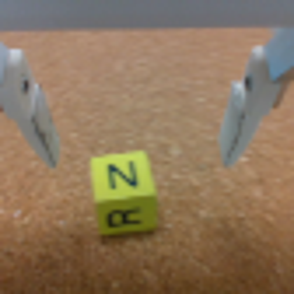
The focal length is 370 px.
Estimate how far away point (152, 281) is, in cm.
20.3
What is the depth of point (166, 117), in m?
0.304
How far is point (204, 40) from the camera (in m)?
0.390
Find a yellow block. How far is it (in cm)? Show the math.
Location: (124, 190)
Edge pixels: (120, 154), (129, 230)
Size in pixels = √((129 - 120)² + (230 - 154)²) = 77 px
Actual size ≈ 4.6 cm
Distance = focal length · actual size / size in pixels = 370 · 4.6 / 77 = 22.1 cm
